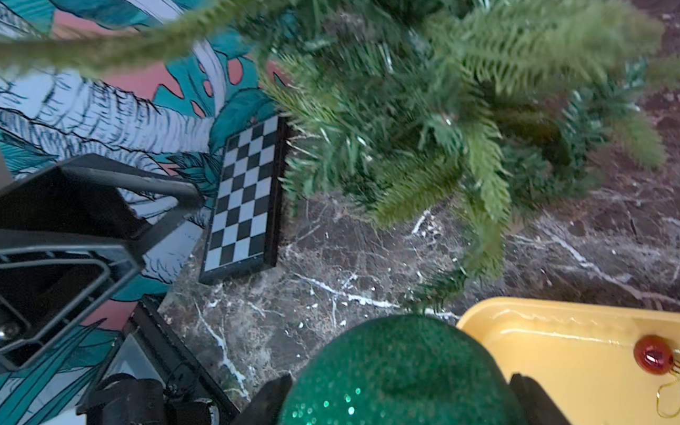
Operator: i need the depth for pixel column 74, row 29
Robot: About 56.8 centimeters.
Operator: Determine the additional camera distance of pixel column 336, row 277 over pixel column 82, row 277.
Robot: About 31.8 centimeters.
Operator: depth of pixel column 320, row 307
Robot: About 49.4 centimeters.
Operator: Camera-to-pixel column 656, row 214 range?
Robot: About 30.1 centimeters.
